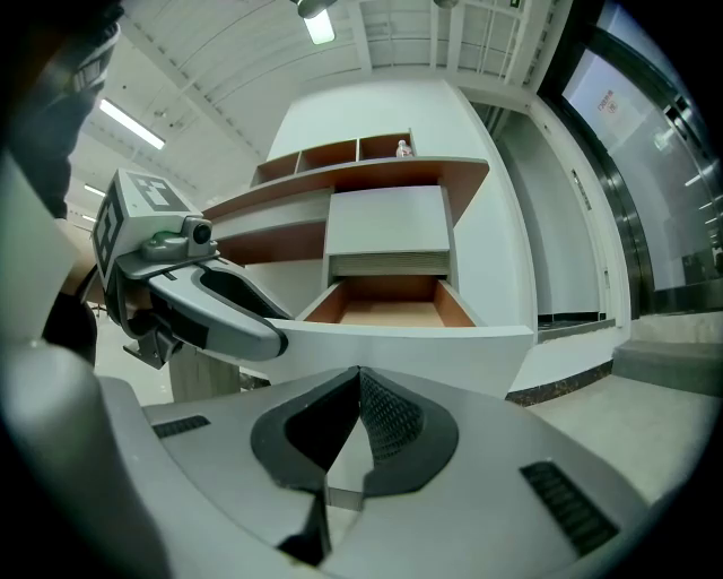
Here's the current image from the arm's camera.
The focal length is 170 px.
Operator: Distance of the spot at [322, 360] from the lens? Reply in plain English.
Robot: The depth is 4.4 inches.
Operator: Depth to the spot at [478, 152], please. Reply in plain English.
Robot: Its depth is about 27.0 inches.
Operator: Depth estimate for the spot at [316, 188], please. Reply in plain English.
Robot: It's 12.5 inches away.
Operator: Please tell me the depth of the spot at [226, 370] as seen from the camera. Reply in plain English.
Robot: Depth: 24.0 inches.
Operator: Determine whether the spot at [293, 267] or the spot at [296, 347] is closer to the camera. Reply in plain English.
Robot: The spot at [296, 347] is nearer the lens.
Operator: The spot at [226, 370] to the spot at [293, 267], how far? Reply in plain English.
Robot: Around 22.6 inches, point to point.
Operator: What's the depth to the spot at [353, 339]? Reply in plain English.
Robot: 4.1 inches from the camera.
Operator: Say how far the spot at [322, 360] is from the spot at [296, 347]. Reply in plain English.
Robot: They're about 0.8 inches apart.
